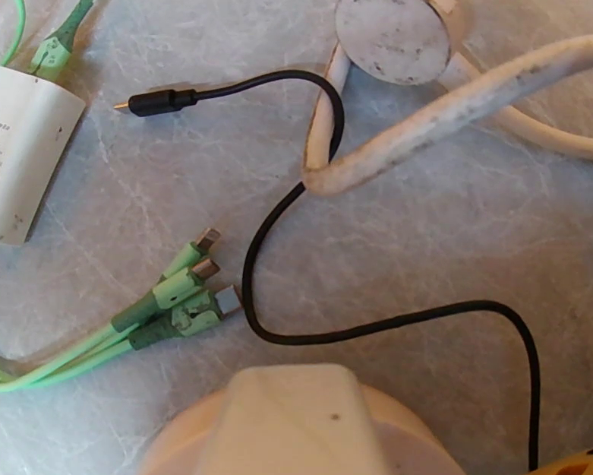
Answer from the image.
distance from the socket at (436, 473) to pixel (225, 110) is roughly 12.5 cm
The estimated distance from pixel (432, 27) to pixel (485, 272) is 7.3 cm.
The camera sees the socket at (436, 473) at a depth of 10.7 cm.
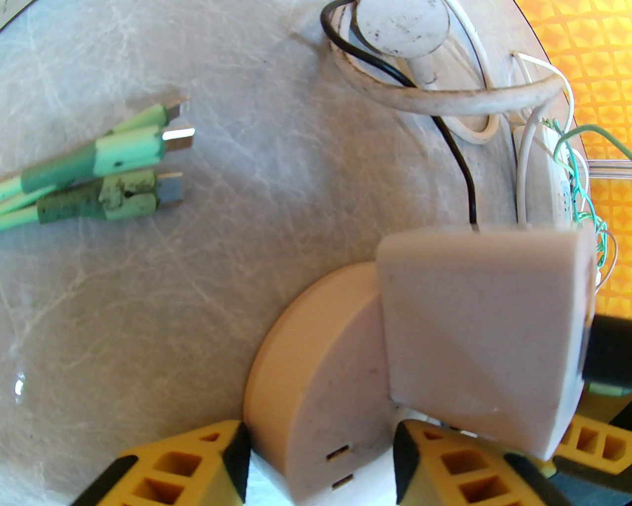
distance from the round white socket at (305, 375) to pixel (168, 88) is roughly 8.3 cm
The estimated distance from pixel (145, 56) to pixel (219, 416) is 10.6 cm.
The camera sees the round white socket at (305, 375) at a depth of 7.8 cm.
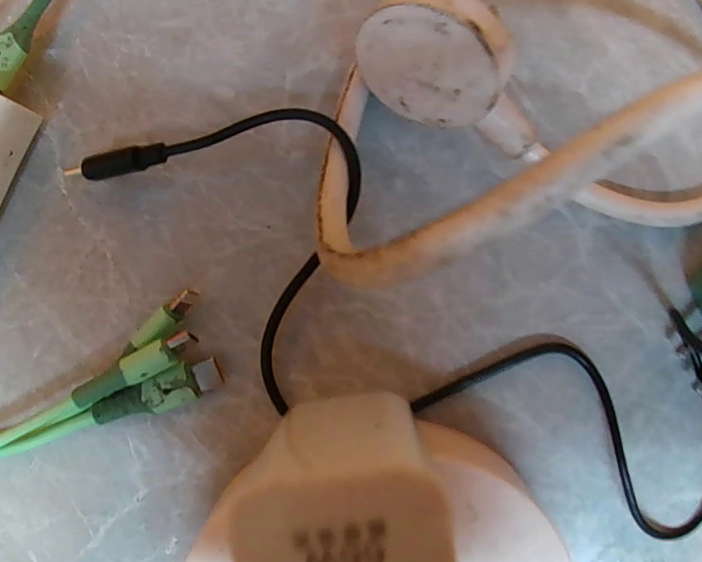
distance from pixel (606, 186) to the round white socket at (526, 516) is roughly 9.0 cm
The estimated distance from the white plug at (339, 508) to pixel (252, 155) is 10.0 cm.
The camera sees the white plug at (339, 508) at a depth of 6.6 cm.
